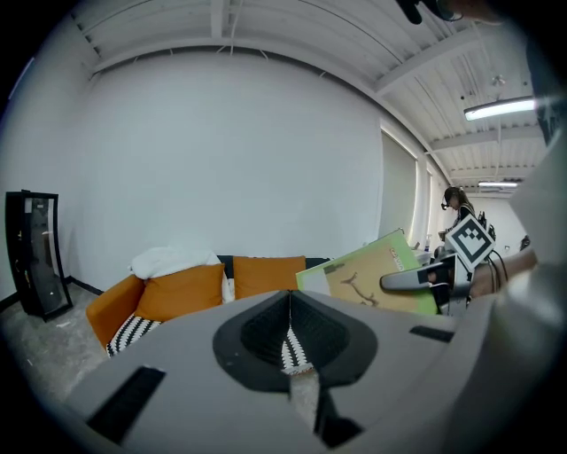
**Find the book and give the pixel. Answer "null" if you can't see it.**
<372, 274>

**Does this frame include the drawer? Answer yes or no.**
No

